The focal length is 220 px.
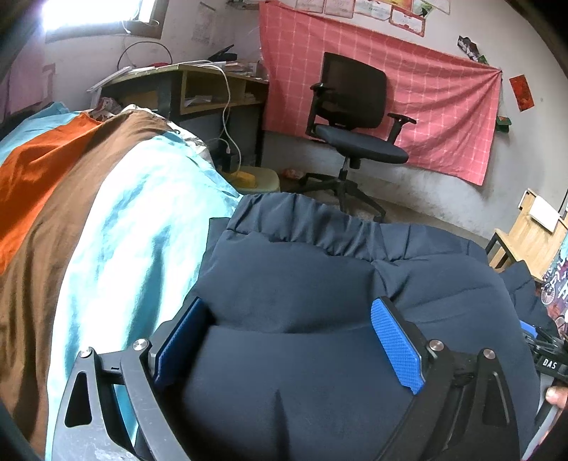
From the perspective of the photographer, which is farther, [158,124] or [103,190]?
[158,124]

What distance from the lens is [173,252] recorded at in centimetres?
17.2

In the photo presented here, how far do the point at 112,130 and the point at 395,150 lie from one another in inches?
47.55

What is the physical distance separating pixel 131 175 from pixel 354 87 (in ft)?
4.35

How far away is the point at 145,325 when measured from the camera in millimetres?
136

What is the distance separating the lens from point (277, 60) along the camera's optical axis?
107.5 centimetres

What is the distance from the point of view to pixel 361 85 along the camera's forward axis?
1.03 meters

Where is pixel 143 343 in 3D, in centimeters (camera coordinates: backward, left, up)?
(-6.6, 5.6, -4.2)

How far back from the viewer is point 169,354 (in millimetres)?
69

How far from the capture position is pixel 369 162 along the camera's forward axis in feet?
4.89

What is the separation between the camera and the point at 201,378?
7.5cm

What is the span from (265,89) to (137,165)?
119.4cm

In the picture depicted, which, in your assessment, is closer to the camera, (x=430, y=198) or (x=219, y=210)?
(x=219, y=210)

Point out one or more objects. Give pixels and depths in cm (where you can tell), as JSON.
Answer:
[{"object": "striped bedspread", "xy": [117, 220], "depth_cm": 16.5}, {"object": "padded navy jacket", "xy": [320, 284]}]

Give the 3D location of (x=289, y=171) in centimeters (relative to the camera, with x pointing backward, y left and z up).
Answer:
(-161.5, -3.2, 51.6)

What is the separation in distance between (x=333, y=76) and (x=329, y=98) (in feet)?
0.50

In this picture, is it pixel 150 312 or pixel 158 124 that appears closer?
pixel 150 312

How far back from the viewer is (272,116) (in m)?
1.31
